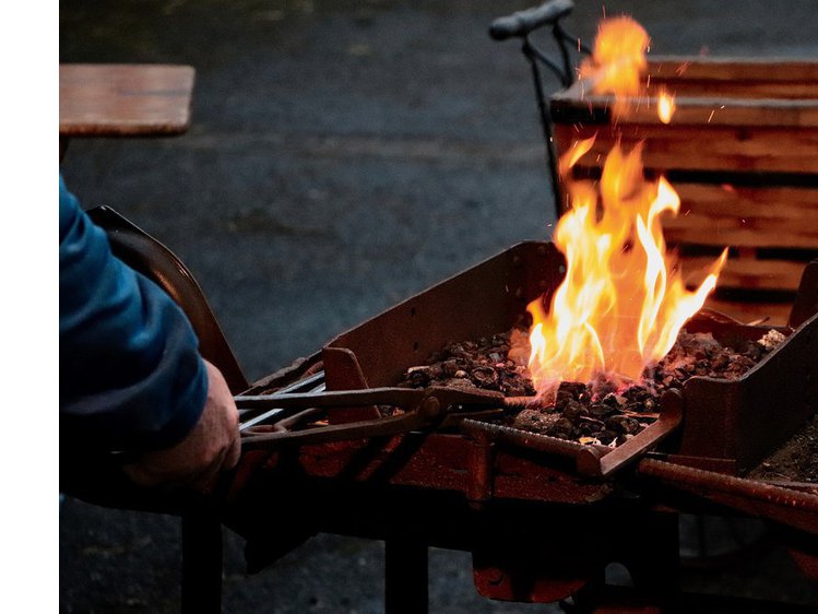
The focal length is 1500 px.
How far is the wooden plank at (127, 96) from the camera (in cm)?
420.7
